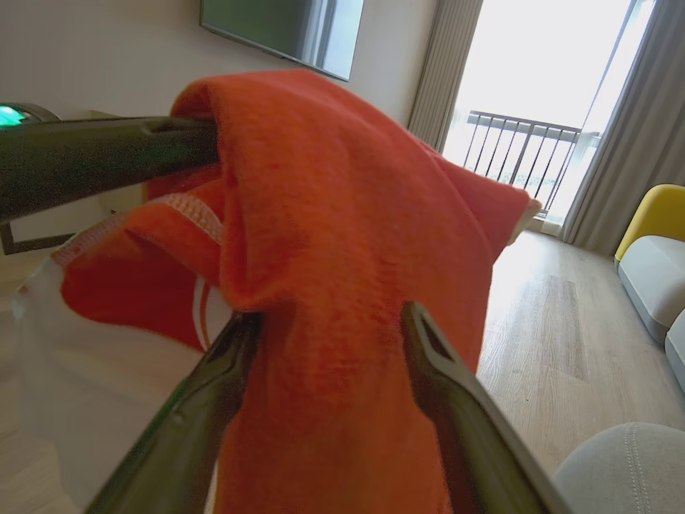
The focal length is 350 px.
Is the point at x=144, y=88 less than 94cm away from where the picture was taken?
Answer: no
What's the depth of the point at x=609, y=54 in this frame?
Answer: around 279cm
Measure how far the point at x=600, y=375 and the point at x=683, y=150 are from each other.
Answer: around 246cm
